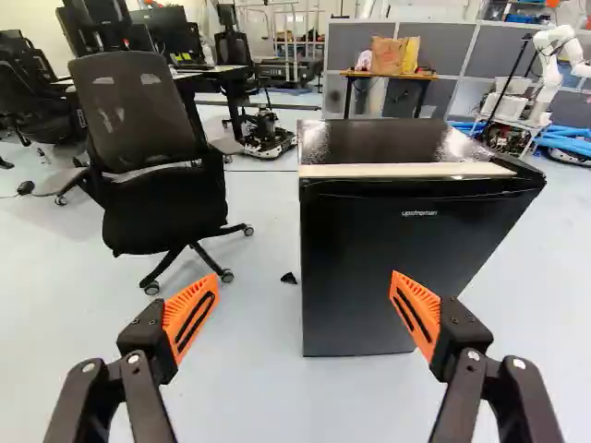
- farther object (the black office chair seen at (166, 205) | the point at (375, 417)): The black office chair seen at (166, 205).
- farther object (the point at (186, 407) | the fridge seen at (397, 250)): The point at (186, 407).
- farther object (the point at (511, 134) | the point at (142, 102)): The point at (511, 134).
- farther object (the point at (290, 213) | the point at (233, 115)): The point at (233, 115).
- the point at (464, 294) camera depth: 112cm.
